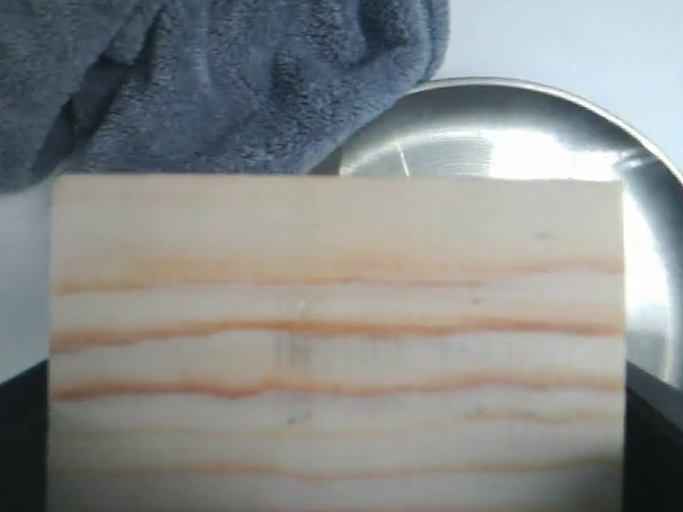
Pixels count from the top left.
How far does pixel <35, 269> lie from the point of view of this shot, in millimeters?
That's 253 mm.

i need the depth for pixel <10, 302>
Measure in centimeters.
Estimated at 25.4 cm.

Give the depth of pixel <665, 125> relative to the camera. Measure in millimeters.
Depth: 279 mm.

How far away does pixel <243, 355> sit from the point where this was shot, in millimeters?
I'd say 69 mm.

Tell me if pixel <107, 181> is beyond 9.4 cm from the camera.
no

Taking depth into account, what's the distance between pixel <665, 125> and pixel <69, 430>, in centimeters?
About 29.9 cm apart.

